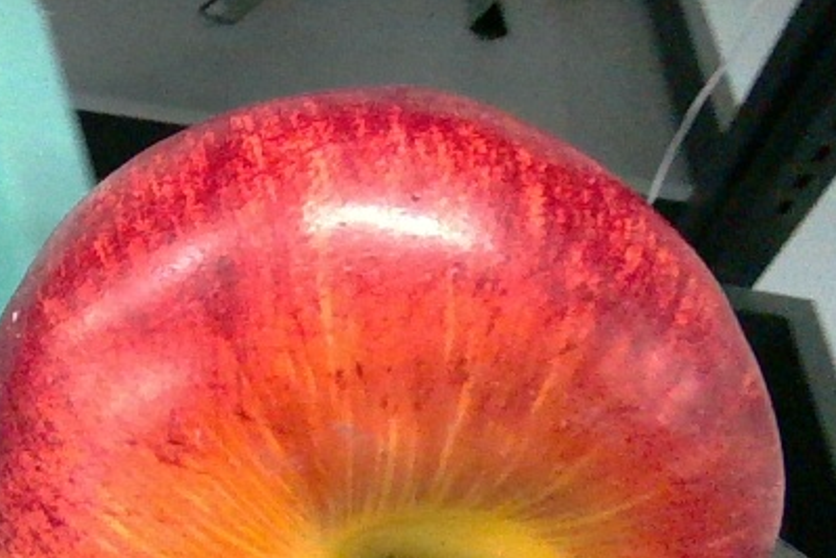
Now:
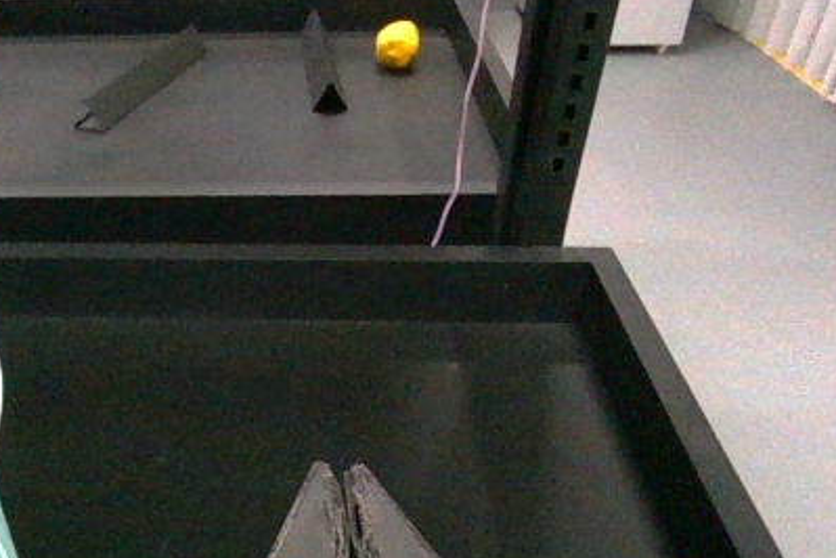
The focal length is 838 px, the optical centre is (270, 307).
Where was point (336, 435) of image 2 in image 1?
hidden
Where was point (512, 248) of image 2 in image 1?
hidden
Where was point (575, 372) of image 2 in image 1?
hidden
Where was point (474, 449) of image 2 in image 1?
hidden
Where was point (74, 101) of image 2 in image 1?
out of view
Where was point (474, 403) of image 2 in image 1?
hidden
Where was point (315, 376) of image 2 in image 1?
hidden
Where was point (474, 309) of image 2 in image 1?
hidden
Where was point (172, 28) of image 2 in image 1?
out of view
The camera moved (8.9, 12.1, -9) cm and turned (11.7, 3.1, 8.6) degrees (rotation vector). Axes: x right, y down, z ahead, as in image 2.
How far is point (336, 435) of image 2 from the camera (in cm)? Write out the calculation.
Match in image 1: hidden, so can't triangulate
Depth by eye ≈ 67.2 cm
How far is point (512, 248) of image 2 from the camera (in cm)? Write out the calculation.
Match in image 1: hidden, so can't triangulate
Depth by eye ≈ 77.6 cm
